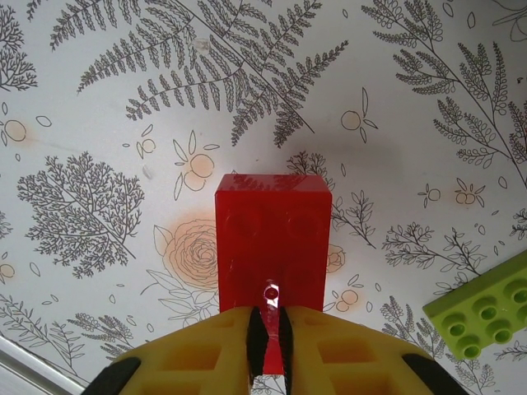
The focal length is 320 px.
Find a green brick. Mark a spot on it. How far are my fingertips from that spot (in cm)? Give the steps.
Where the fingertips would meet: pixel (270, 319), depth ≈ 9.3 cm
Green brick: pixel (487, 313), depth ≈ 15.2 cm
Forward = object depth - fingertip depth = 15.2 - 9.3 = 5.9 cm
Right of the fingertips ≈ 10.4 cm
Down from the fingertips ≈ 2.0 cm
Straight-line distance = sqrt(forward^2 + right^2 + down^2) = sqrt(5.9^2 + 10.4^2 + 2.0^2) = 12.1 cm
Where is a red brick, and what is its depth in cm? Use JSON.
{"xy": [273, 239], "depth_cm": 9.3}
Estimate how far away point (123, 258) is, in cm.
15.7
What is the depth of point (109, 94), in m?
0.133
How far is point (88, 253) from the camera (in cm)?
15.6
